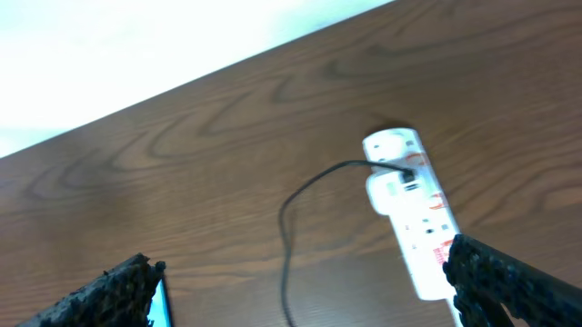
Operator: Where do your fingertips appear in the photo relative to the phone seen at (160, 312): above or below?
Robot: Above
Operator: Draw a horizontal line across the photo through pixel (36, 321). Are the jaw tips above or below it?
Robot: Above
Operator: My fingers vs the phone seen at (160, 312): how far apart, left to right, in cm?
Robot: 18.8cm left
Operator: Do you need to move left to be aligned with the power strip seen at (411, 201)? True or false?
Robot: False
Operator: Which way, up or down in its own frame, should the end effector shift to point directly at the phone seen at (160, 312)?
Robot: Down
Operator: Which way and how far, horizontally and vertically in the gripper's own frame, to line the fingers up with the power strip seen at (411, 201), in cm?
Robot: 13.6cm right, 10.5cm down
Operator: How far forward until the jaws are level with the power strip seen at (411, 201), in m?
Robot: 0.210m
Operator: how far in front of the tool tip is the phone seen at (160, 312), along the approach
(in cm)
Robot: 22.4cm
